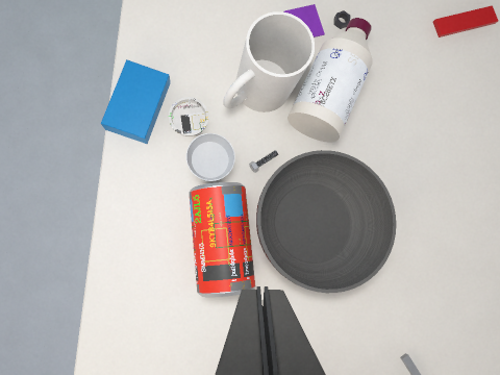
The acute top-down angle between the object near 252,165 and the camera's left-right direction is 33°.
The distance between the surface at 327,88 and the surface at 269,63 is 0.102 meters.
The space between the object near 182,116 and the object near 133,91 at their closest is 0.012 meters.
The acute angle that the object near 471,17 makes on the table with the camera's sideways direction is 17°.
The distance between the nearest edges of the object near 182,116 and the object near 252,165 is 0.071 meters.
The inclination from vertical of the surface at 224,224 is 86°.
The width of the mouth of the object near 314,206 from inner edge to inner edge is 0.150 meters.
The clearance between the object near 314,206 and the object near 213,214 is 0.008 meters.
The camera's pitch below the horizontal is 78°.
